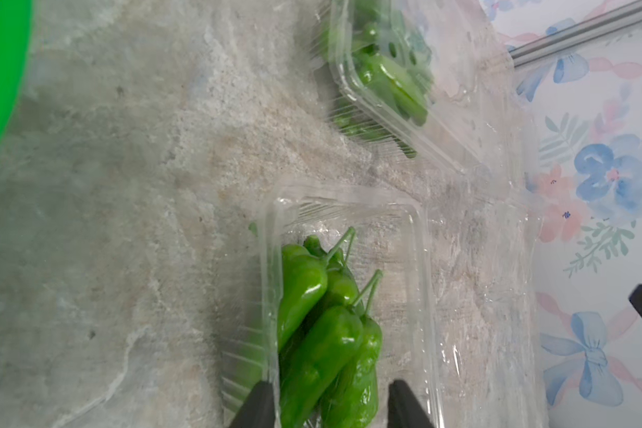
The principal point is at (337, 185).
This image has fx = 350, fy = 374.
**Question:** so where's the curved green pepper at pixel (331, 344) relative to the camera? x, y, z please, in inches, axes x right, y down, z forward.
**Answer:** (0.0, 2.4, 6.0)

